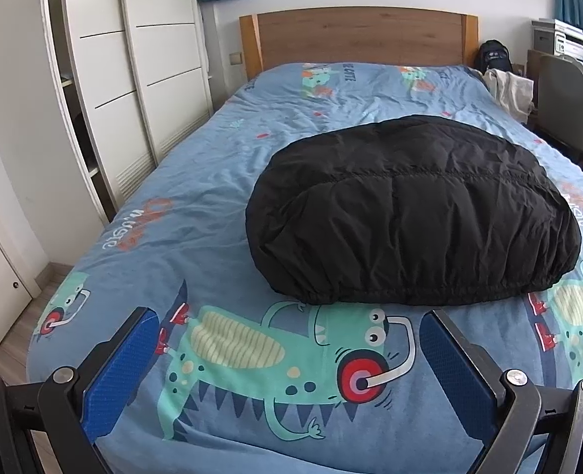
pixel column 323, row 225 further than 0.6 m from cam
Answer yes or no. No.
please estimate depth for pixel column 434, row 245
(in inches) Roughly 13.0 in.
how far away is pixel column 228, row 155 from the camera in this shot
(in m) Roughly 0.878 m.
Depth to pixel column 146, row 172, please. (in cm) Roughly 130.5 cm.
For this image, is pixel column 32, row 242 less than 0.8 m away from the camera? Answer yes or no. No.
